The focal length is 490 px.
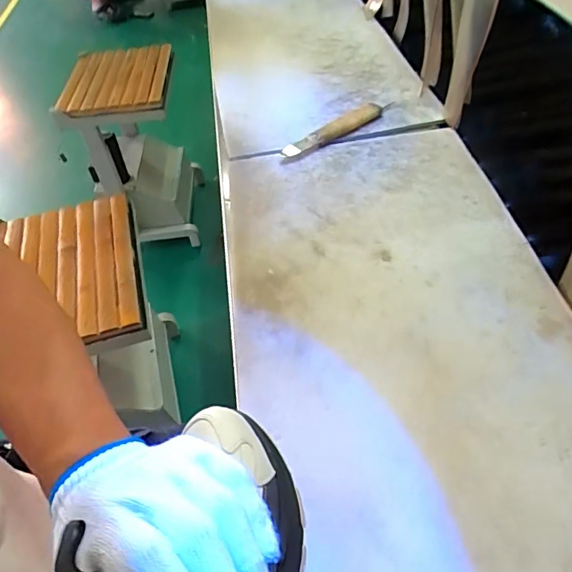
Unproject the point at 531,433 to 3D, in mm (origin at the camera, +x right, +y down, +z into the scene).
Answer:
(181, 108, 359)

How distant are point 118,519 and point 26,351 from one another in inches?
7.43

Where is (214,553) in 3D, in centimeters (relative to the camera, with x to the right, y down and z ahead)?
(-3.3, 12.4, 22.6)

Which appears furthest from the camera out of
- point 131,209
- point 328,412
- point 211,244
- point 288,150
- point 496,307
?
point 211,244

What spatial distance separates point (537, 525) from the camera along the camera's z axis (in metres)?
0.316

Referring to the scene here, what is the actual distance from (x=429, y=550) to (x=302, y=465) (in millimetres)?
99

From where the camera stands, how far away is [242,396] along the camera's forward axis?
40.1 centimetres

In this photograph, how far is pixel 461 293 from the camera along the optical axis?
1.456 ft

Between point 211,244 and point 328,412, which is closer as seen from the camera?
point 328,412

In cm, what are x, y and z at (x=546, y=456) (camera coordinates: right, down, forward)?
(18.5, 12.1, 34.7)

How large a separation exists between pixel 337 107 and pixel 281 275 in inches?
13.53

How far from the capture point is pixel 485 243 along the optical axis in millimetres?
486

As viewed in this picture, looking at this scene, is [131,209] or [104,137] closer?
[131,209]

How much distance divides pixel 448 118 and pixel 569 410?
42.3 cm

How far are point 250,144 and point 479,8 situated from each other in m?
0.309

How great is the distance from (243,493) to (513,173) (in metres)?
0.563

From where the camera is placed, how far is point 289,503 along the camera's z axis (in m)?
0.317

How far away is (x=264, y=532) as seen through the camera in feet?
0.856

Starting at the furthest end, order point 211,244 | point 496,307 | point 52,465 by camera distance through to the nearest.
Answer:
point 211,244, point 496,307, point 52,465

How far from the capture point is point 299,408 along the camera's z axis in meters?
0.388

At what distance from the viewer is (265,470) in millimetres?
313

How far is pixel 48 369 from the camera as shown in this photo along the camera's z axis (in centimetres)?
36.7

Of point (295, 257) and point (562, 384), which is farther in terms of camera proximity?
point (295, 257)
